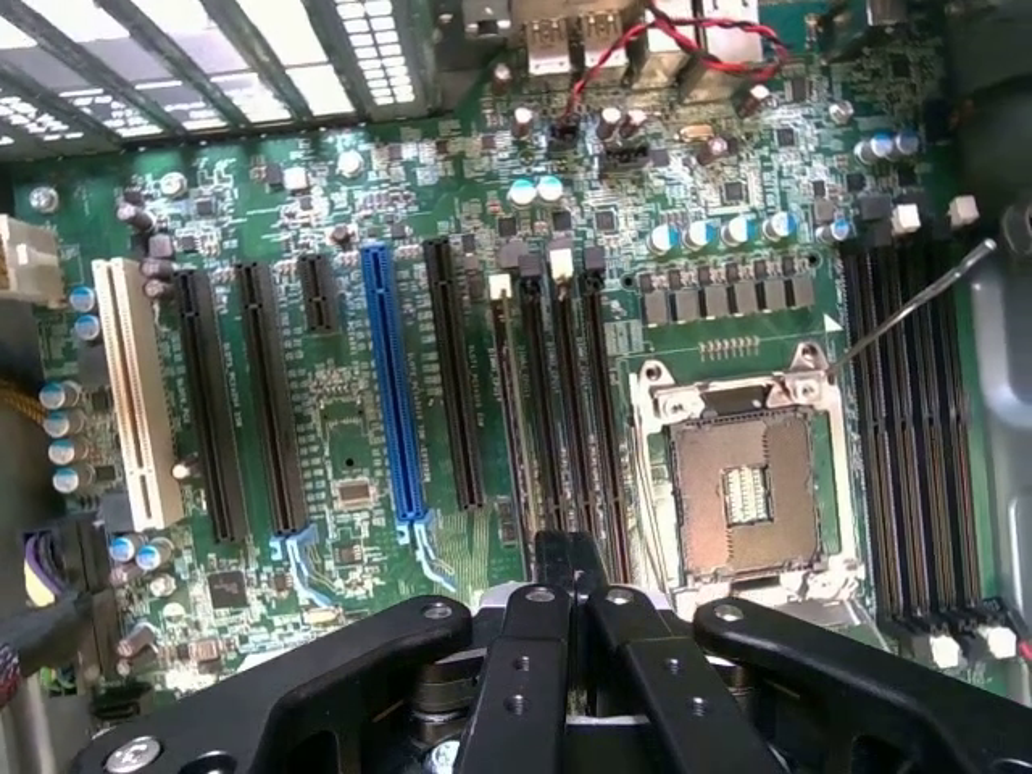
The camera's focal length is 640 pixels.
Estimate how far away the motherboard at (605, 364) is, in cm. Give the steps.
Physical span ≈ 31.5 cm
Endpoints: (49, 415), (969, 332)
Apparent span = √((969 - 49)² + (415 - 332)²) = 924 px
Distance from the camera = focal length × physical span / apparent span = 640 × 31.5 / 924 = 21.8 cm
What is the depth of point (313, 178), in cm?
21.2
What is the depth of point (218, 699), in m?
0.08
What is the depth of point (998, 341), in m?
0.22
